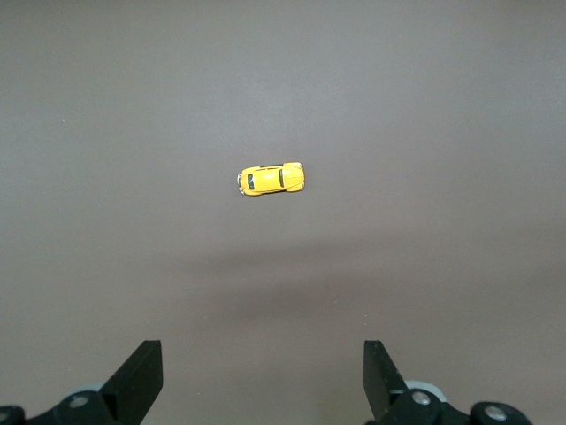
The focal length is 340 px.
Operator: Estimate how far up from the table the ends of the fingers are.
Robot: I'd estimate 42.9 cm.
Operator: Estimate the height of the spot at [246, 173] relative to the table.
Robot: It's 1.7 cm up.
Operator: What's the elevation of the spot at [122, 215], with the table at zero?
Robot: It's 0.0 cm up.
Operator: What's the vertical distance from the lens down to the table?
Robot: The camera is at 58.3 cm.
